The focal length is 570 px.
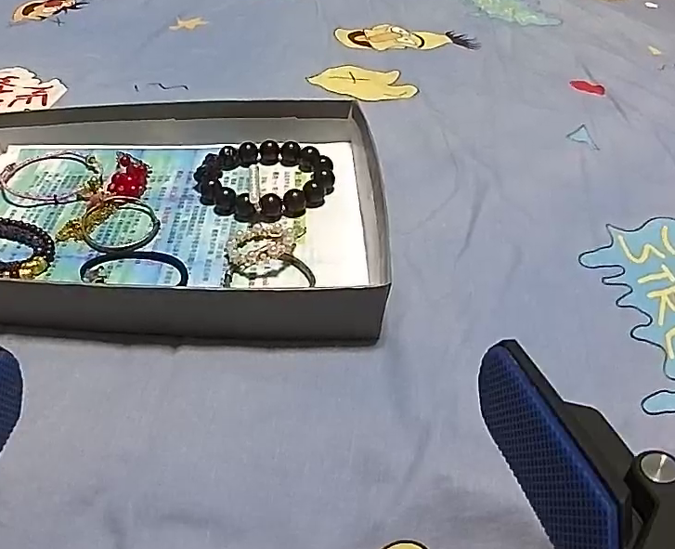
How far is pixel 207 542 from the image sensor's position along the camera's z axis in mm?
194

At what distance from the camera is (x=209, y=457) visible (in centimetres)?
21.9

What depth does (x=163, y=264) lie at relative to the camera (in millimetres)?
310

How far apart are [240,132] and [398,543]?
302 mm

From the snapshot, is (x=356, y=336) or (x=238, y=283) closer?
(x=356, y=336)

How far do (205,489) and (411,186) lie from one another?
23.6cm

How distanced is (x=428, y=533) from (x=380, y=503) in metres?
0.02

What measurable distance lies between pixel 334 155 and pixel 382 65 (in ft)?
0.60

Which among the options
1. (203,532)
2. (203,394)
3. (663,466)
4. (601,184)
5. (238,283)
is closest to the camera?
(663,466)

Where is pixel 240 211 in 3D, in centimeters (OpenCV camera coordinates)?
(-5.9, -3.8, 34.1)

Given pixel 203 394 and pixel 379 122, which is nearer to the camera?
pixel 203 394

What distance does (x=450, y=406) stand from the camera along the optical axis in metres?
0.24

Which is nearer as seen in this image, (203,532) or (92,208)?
(203,532)

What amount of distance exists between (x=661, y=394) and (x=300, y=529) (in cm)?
18.6

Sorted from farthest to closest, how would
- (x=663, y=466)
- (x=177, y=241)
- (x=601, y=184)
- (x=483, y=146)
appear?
(x=483, y=146) → (x=601, y=184) → (x=177, y=241) → (x=663, y=466)

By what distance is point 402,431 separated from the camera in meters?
0.23

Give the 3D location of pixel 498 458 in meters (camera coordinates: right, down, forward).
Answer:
(0.065, 0.074, 0.215)

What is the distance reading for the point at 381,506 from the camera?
20.4 cm

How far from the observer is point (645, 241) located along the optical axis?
0.33 metres

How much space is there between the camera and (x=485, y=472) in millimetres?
208

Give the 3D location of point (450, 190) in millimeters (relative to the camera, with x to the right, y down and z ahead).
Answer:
(75, -53, 369)

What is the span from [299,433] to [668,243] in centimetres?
26.6

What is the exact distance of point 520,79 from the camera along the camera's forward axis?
1.699 ft
